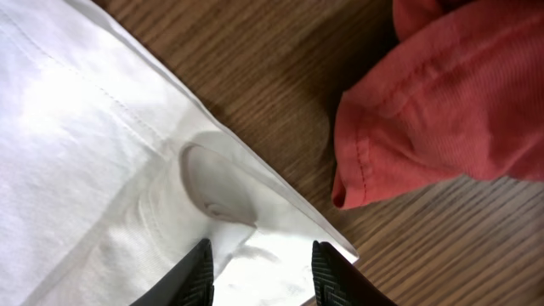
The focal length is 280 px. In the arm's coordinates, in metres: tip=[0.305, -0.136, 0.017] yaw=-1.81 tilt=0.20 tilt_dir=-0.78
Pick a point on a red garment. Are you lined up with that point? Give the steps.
Red garment: at (440, 114)
Where the gripper would land: (263, 219)
Gap right in the image ≈ 0.052 m
Gap up in the image ≈ 0.048 m
Image right, in the arm's axes = (cos(yaw), sin(yaw)) = (cos(-1.81), sin(-1.81)) = (-0.237, -0.972)
Image up, in the arm's axes = (-sin(yaw), cos(yaw)) = (0.972, -0.237)
Move = gap right · image right + gap up · image up = 0.052 · (-0.237, -0.972) + 0.048 · (0.972, -0.237) = (0.034, -0.062) m
Target = tip + move = (0.305, -0.136) + (0.034, -0.062) = (0.339, -0.198) m
Distance to move = √(0.034² + (-0.062)²) = 0.071 m
Lined up (within 0.02 m)? 0.071 ≥ 0.02, so no
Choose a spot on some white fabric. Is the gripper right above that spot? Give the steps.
White fabric: at (133, 179)
Where the gripper would land: (263, 219)
Gap right in the image ≈ -0.053 m
Gap up in the image ≈ 0.018 m
Image right, in the arm's axes = (cos(yaw), sin(yaw)) = (cos(-1.81), sin(-1.81)) = (-0.237, -0.972)
Image up, in the arm's axes = (-sin(yaw), cos(yaw)) = (0.972, -0.237)
Move = gap right · image right + gap up · image up = -0.053 · (-0.237, -0.972) + 0.018 · (0.972, -0.237) = (0.030, 0.047) m
Target = tip + move = (0.305, -0.136) + (0.030, 0.047) = (0.335, -0.089) m
Distance to move = √(0.030² + 0.047²) = 0.056 m
Lined up (within 0.02 m)? 0.056 ≥ 0.02, so no
